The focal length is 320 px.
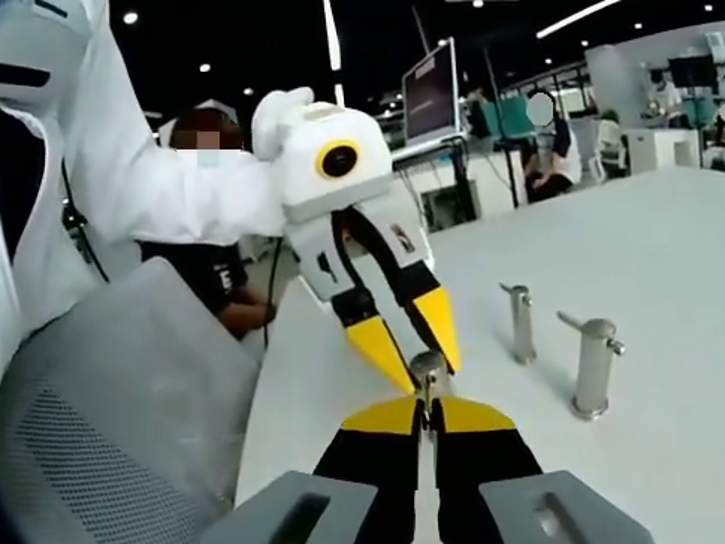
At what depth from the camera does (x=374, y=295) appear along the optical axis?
424 mm

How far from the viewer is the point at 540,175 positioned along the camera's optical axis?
2.022m

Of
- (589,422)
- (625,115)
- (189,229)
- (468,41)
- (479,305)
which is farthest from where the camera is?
(625,115)

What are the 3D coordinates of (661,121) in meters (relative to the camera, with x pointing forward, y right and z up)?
(2.430, 3.897, 2.019)

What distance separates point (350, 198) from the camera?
202 mm

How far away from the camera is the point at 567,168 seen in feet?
6.231

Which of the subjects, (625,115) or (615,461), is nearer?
(615,461)

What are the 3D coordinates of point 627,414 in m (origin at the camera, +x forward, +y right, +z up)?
(0.128, 0.155, -0.092)

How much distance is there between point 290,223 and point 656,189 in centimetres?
75.7

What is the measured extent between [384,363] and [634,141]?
11.937 feet

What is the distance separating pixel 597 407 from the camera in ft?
0.456

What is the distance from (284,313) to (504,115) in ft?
5.833

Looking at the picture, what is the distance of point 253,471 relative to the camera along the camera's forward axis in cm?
19.1

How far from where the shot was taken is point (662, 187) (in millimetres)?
460

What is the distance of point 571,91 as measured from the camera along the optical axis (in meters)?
3.863

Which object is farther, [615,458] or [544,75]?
[544,75]

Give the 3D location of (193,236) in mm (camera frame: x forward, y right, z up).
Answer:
(282, -169, 32)

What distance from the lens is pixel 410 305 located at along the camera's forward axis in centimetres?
17.9

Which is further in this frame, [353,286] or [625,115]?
[625,115]

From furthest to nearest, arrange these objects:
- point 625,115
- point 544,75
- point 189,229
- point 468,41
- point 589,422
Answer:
point 544,75
point 625,115
point 468,41
point 189,229
point 589,422

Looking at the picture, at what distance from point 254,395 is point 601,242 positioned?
0.463 meters

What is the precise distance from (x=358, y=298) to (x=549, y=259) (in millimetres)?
297

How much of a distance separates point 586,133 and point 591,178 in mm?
575
